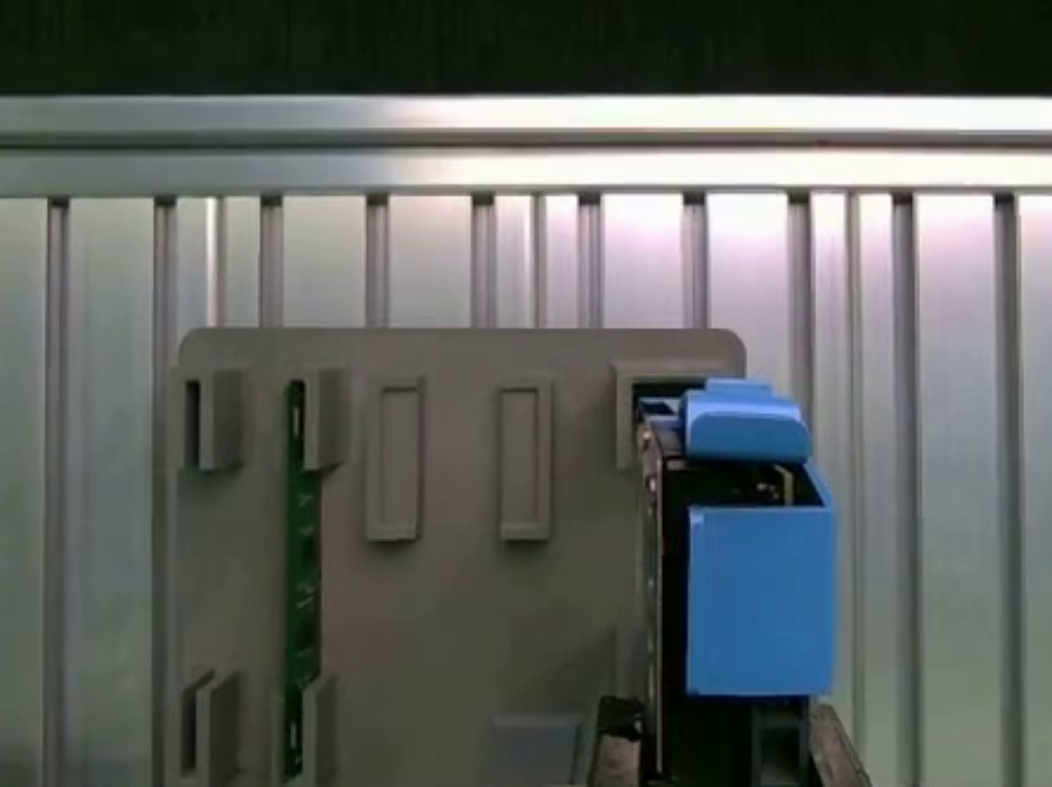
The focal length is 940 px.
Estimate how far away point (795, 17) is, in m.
1.17
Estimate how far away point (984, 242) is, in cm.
35.6
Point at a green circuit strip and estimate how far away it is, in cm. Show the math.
Pixel: (301, 483)
Edge pixels: (302, 381), (302, 771)
Apparent span = 771 - 381 = 390 px
Real span ≈ 13.3 cm
Distance from the camera = focal length · real span / apparent span = 940 · 13.3 / 390 = 32.1 cm
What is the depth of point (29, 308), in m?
0.34
